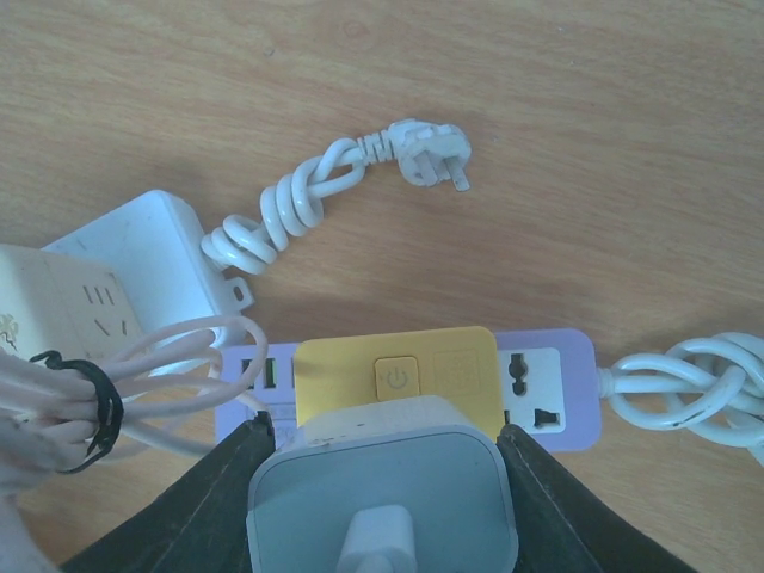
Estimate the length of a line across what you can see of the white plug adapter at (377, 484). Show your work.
Real size ~ 4.5 cm
Endpoints: (251, 484), (509, 484)
Size in pixels = 509 - 251 = 258 px
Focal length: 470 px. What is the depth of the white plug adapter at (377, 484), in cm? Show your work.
Depth = focal length * real size / size in pixels = 470 * 4.5 / 258 = 8.2 cm
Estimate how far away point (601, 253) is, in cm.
22.0
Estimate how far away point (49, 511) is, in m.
0.227
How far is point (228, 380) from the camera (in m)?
0.196
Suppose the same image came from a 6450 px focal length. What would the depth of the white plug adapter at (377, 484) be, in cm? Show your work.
Depth = focal length * real size / size in pixels = 6450 * 4.5 / 258 = 112.5 cm
